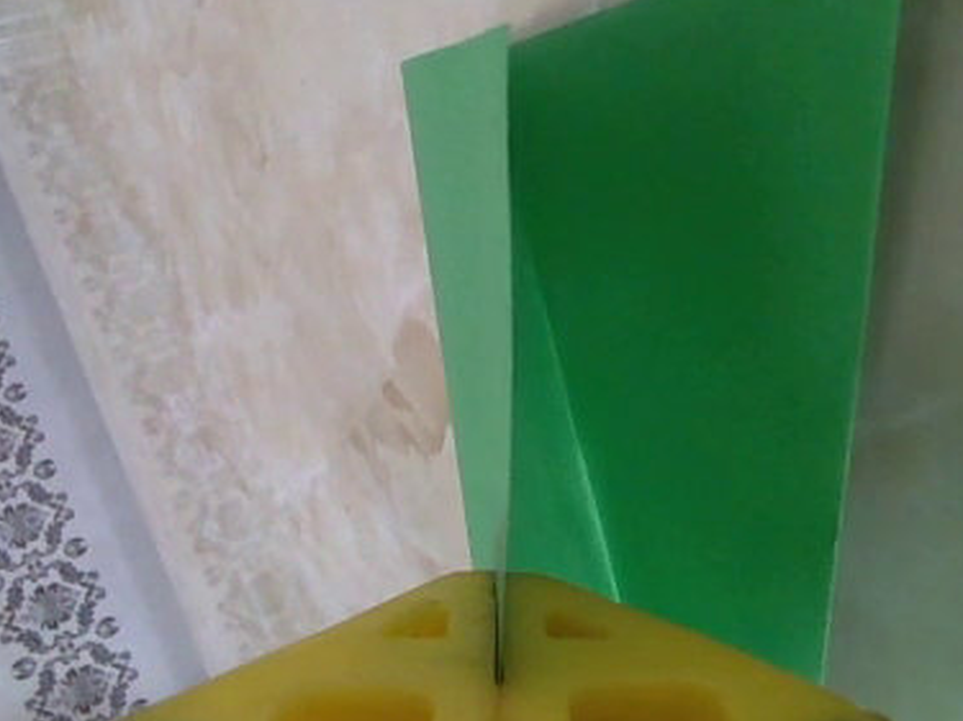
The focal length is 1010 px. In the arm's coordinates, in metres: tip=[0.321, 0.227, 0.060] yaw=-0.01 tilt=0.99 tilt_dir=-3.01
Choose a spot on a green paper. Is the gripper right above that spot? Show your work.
Green paper: at (648, 180)
Where the gripper would land: (798, 449)
Error right in the image: about -0.025 m
Error up in the image: about 0.023 m
Image right, in the arm's axes = (cos(yaw), sin(yaw)) = (cos(-0.01), sin(-0.01)) = (1.000, -0.010)
Image up, in the arm's axes = (-sin(yaw), cos(yaw)) = (0.010, 1.000)
Move = error right * image right + error up * image up = -0.025 * (1.000, -0.010) + 0.023 * (0.010, 1.000) = (-0.025, 0.023) m
Goal = tip + move = (0.321, 0.227) + (-0.025, 0.023) = (0.296, 0.250) m
Length of the move = sqrt((-0.025)^2 + 0.023^2) = 0.034 m
Lined up (within 0.02 m)? 0.034 >= 0.02, so no
